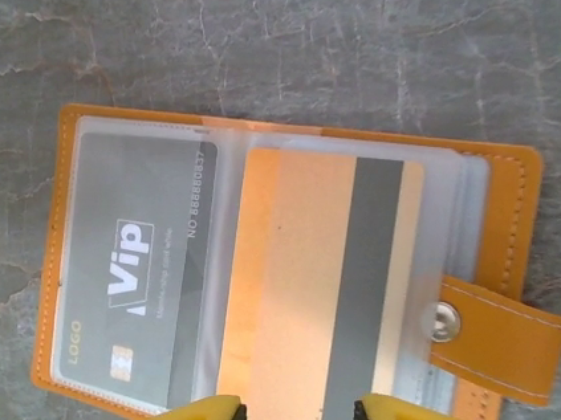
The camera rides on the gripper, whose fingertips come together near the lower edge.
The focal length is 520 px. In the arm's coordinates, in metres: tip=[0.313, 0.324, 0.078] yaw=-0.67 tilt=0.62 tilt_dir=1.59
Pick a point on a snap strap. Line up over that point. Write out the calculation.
Snap strap: pixel (492, 338)
Going straight down, the gripper lands at: (371, 359)
Offset right in the image ≈ 0.030 m
Offset up in the image ≈ 0.009 m
Image right, in the arm's axes = (cos(yaw), sin(yaw)) = (cos(-0.67), sin(-0.67)) = (0.784, -0.621)
Image up, in the arm's axes = (-sin(yaw), cos(yaw)) = (0.621, 0.784)
Move = offset right × image right + offset up × image up = 0.030 × (0.784, -0.621) + 0.009 × (0.621, 0.784) = (0.029, -0.012) m
Target = tip + move = (0.313, 0.324) + (0.029, -0.012) = (0.342, 0.312) m
Length of the move = √(0.029² + (-0.012)²) = 0.031 m
Already lined up (within 0.02 m)? 0.031 ≥ 0.02, so no
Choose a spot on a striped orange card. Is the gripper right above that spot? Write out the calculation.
Striped orange card: pixel (320, 308)
Going straight down, the gripper lands at: (371, 359)
Offset right in the image ≈ -0.014 m
Offset up in the image ≈ 0.013 m
Image right, in the arm's axes = (cos(yaw), sin(yaw)) = (cos(-0.67), sin(-0.67)) = (0.784, -0.621)
Image up, in the arm's axes = (-sin(yaw), cos(yaw)) = (0.621, 0.784)
Move = offset right × image right + offset up × image up = -0.014 × (0.784, -0.621) + 0.013 × (0.621, 0.784) = (-0.003, 0.019) m
Target = tip + move = (0.313, 0.324) + (-0.003, 0.019) = (0.310, 0.343) m
Length of the move = √((-0.003)² + 0.019²) = 0.019 m
Lined up (within 0.02 m)? 0.019 < 0.02, so yes
